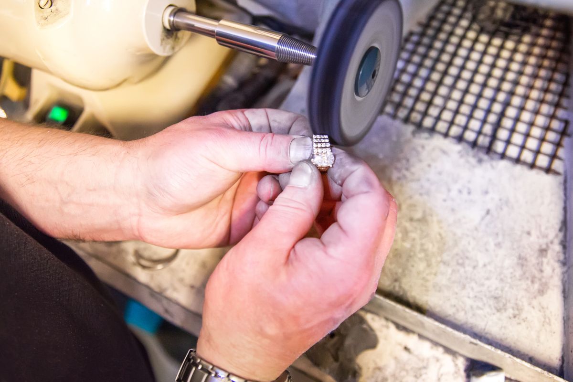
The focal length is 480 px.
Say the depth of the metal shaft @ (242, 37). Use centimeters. 34.3 cm.
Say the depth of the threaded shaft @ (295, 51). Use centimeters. 33.6 cm.
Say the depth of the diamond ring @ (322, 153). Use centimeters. 31.6 cm.
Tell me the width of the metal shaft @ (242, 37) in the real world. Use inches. Probably around 0.7 in.
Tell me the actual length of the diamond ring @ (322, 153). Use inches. It measures roughly 0.9 in.
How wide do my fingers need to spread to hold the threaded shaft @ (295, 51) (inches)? Around 0.7 in, I'd say.
